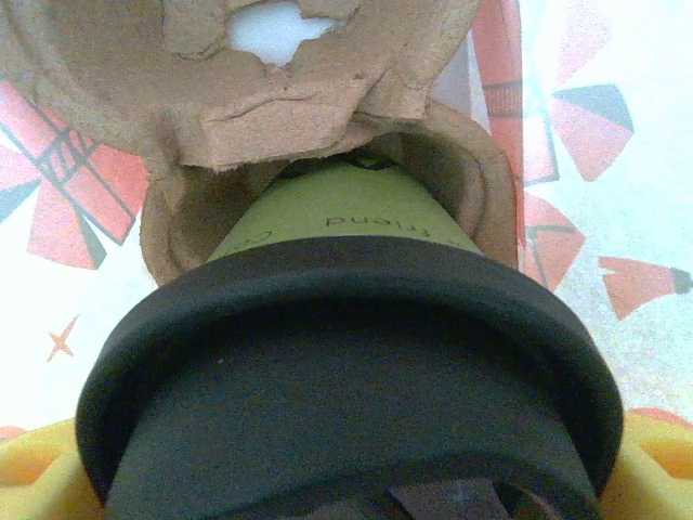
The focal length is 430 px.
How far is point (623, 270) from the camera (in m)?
0.18
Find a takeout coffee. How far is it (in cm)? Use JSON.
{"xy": [347, 358], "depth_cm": 5.5}
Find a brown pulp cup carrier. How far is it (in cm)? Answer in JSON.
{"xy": [314, 98], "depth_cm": 10.3}
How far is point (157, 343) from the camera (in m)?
0.06
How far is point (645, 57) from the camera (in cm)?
13.4
